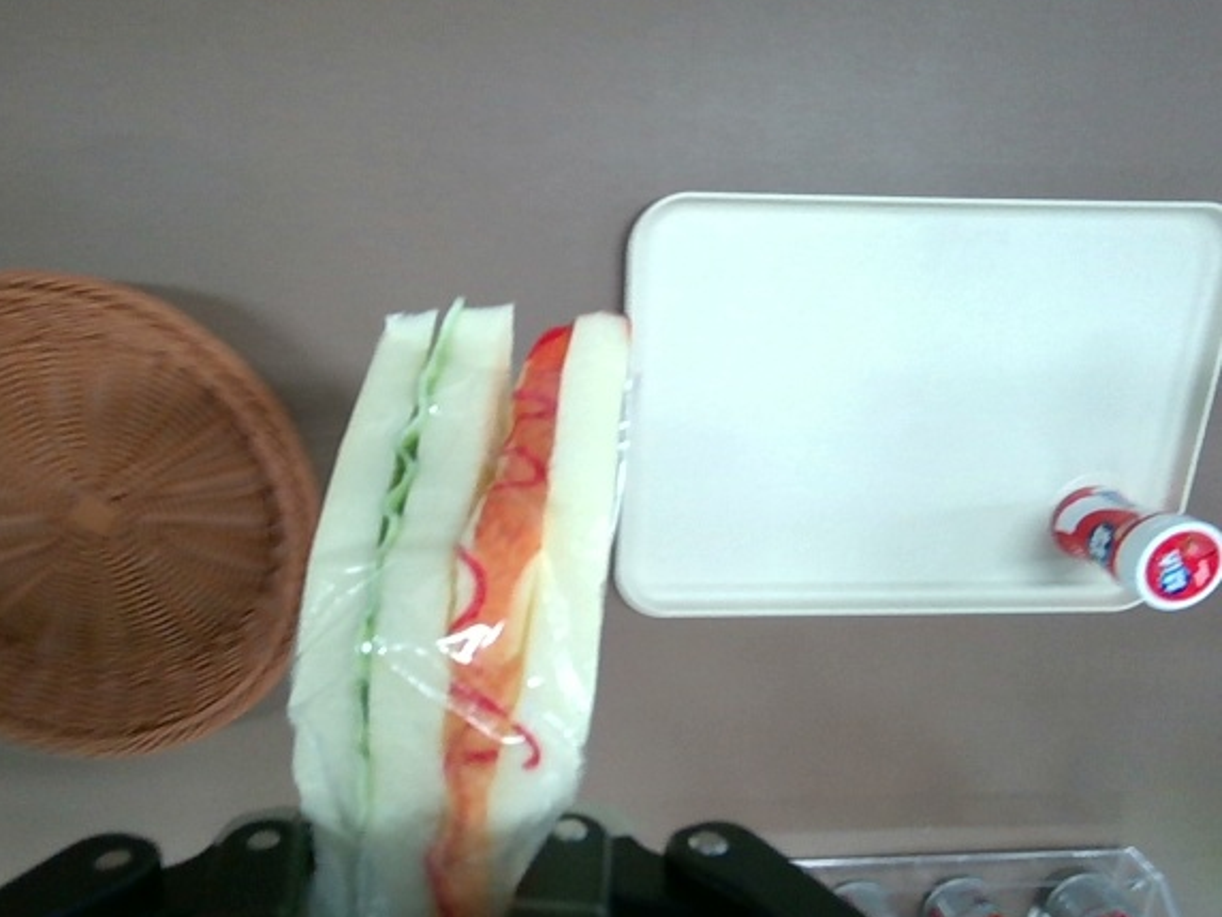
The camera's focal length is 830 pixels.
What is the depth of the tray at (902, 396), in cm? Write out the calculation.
Real size ≈ 26.9 cm
Edges: (915, 613), (923, 200)
Size in pixels = √((923 - 915)² + (613 - 200)²) = 413 px
Distance from the camera = focal length · real size / size in pixels = 830 · 26.9 / 413 = 54.1 cm
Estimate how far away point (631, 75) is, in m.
0.471
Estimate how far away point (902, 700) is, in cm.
58.9
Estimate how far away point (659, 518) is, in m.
0.544
